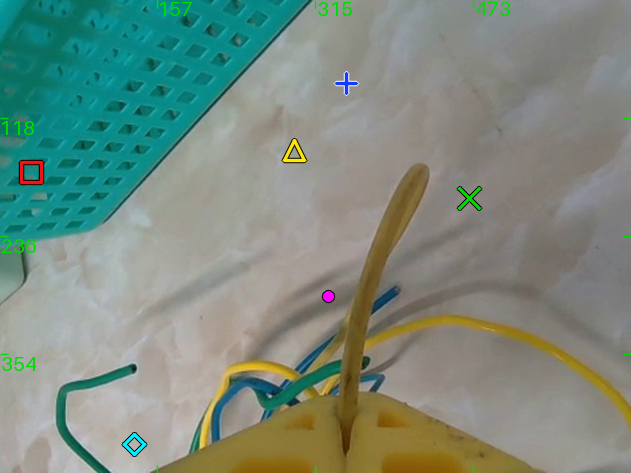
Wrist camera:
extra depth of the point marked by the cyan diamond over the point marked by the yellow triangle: 0.03 meters
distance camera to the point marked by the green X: 0.16 meters
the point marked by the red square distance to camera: 0.19 meters
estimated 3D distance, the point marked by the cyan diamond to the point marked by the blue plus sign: 0.18 meters
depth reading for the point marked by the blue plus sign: 0.19 meters
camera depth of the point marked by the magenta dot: 0.18 meters
